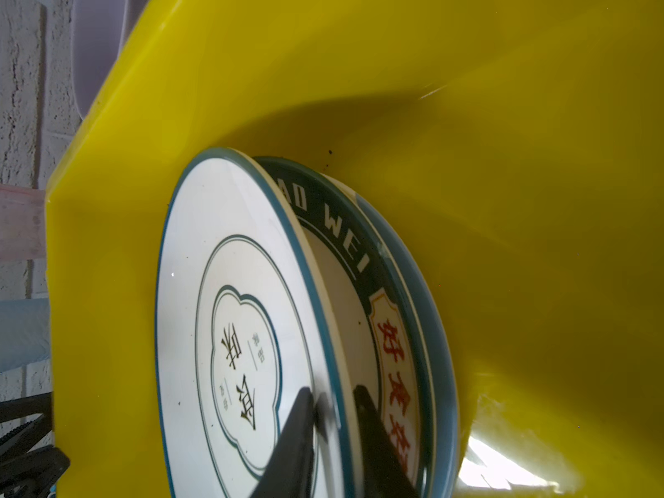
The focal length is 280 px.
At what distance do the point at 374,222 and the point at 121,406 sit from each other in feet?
0.690

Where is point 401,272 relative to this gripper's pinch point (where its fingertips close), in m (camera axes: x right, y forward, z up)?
(0.027, 0.009, 0.040)

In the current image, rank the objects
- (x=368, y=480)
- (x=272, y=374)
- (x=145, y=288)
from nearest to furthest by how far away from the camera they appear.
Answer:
1. (x=368, y=480)
2. (x=272, y=374)
3. (x=145, y=288)

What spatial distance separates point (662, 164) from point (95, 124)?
199 millimetres

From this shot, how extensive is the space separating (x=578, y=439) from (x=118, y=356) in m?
0.252

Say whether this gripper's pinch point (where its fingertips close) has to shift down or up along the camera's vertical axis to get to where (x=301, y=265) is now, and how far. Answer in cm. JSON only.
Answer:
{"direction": "up", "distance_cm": 4.4}

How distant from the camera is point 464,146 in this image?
11.2 cm

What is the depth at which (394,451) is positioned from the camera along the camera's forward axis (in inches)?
2.63

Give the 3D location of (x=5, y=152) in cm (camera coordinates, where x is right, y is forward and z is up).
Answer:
(-47.3, 39.9, 13.1)

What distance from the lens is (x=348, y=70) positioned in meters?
0.099

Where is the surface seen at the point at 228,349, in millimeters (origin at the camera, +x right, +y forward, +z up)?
(-58, 158, -53)

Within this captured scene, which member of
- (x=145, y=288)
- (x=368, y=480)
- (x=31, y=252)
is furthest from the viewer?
(x=31, y=252)

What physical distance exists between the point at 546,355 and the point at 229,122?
0.150 meters

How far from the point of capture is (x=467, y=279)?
0.115 meters

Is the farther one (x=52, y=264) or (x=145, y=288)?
(x=145, y=288)

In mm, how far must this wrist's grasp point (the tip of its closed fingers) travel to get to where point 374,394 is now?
16

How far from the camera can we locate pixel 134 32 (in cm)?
8.7

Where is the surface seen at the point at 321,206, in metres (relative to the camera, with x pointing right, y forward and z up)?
(-0.004, 0.113, 0.016)

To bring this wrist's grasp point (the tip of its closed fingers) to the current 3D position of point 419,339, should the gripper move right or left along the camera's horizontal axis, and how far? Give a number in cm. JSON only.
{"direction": "right", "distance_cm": 3.2}

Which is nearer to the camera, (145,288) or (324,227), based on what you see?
(324,227)

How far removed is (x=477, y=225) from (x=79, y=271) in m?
0.238

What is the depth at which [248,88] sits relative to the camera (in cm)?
10.3

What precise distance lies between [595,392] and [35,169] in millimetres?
661

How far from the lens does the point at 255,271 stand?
0.133 m

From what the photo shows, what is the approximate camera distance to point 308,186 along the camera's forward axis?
0.379ft

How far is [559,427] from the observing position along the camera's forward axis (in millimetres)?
99

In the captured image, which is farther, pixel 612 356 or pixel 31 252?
pixel 31 252
